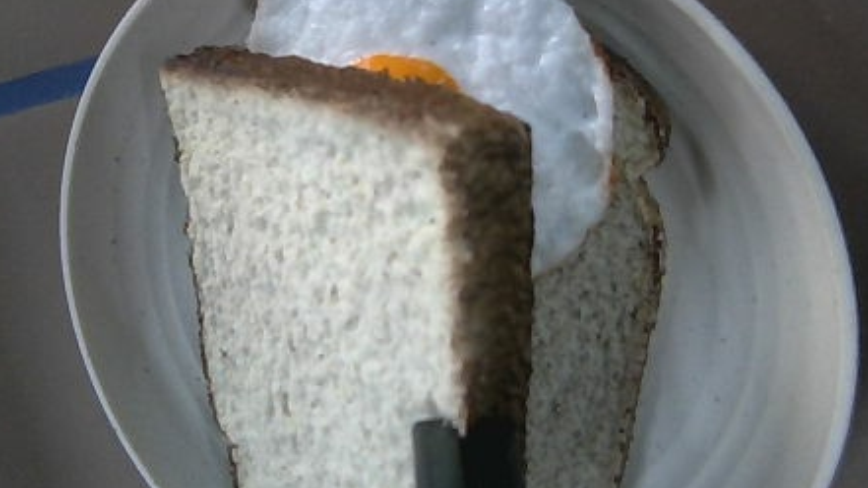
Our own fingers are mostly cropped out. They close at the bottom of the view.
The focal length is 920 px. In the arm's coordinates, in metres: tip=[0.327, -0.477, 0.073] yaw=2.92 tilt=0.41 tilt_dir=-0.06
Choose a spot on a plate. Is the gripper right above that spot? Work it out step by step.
Plate: pixel (744, 327)
Where the gripper would land: (531, 374)
Error right in the picture ≈ 0.043 m
Error up in the picture ≈ 0.007 m
Picture right, in the arm's axes = (cos(yaw), sin(yaw)) = (cos(2.92), sin(2.92)) = (-0.976, 0.220)
Picture up, in the arm's axes = (-sin(yaw), cos(yaw)) = (-0.220, -0.976)
Move = error right * picture right + error up * picture up = 0.043 * (-0.976, 0.220) + 0.007 * (-0.220, -0.976) = (-0.044, 0.003) m
Target = tip + move = (0.327, -0.477) + (-0.044, 0.003) = (0.283, -0.474) m
Length of the move = sqrt((-0.044)^2 + 0.003^2) = 0.044 m
Lined up (within 0.02 m)? 0.044 >= 0.02, so no
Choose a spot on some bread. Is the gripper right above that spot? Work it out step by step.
Bread: pixel (331, 327)
Where the gripper would land: (531, 374)
Error right in the picture ≈ -0.025 m
Error up in the picture ≈ 0.024 m
Picture right, in the arm's axes = (cos(yaw), sin(yaw)) = (cos(2.92), sin(2.92)) = (-0.976, 0.220)
Picture up, in the arm's axes = (-sin(yaw), cos(yaw)) = (-0.220, -0.976)
Move = error right * picture right + error up * picture up = -0.025 * (-0.976, 0.220) + 0.024 * (-0.220, -0.976) = (0.019, -0.029) m
Target = tip + move = (0.327, -0.477) + (0.019, -0.029) = (0.346, -0.506) m
Length of the move = sqrt(0.019^2 + (-0.029)^2) = 0.035 m
Lined up (within 0.02 m)? 0.035 >= 0.02, so no
